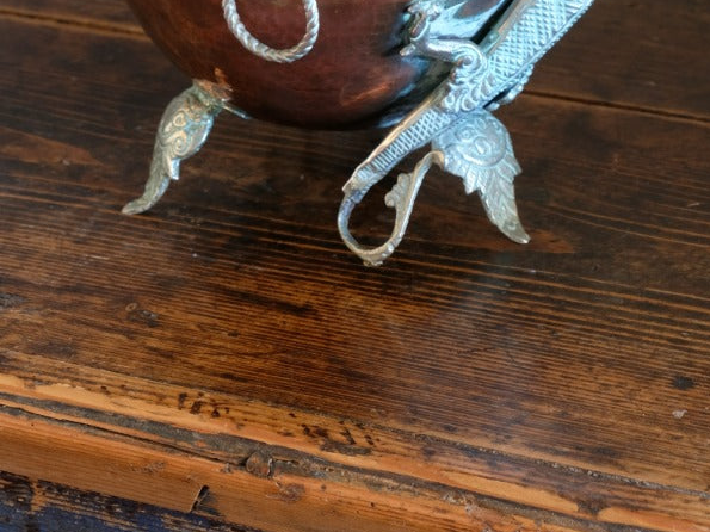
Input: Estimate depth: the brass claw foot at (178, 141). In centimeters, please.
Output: 92.6 centimeters
